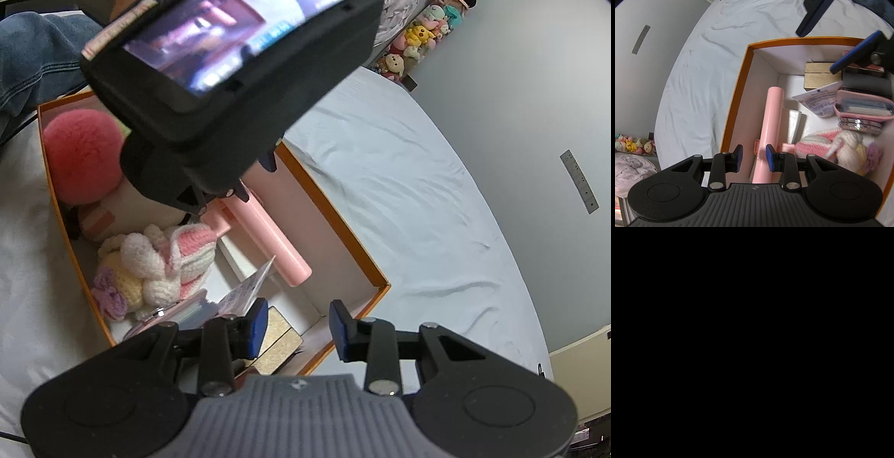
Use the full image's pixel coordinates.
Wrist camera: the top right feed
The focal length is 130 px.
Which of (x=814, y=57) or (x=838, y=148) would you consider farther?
(x=814, y=57)

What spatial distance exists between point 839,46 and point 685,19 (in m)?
1.573

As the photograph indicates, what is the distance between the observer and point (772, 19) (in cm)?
33.1

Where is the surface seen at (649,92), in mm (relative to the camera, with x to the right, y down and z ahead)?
(-1281, -276, 1122)

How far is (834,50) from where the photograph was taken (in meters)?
0.133

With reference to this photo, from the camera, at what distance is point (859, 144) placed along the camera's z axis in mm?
117

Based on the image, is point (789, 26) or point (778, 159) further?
point (789, 26)

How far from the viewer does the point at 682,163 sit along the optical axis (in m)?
0.078

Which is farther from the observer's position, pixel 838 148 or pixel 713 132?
pixel 713 132

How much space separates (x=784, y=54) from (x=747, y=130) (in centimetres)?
14.2

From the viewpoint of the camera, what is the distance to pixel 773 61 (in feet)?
0.732

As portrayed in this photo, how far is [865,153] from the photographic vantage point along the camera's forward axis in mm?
109

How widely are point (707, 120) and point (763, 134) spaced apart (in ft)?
0.959

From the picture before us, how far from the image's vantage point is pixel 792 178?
0.066m

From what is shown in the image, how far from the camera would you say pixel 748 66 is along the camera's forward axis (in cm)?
19.7

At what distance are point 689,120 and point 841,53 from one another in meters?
0.564

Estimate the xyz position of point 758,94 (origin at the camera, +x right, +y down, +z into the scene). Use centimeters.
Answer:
(0.1, -3.9, 23.0)
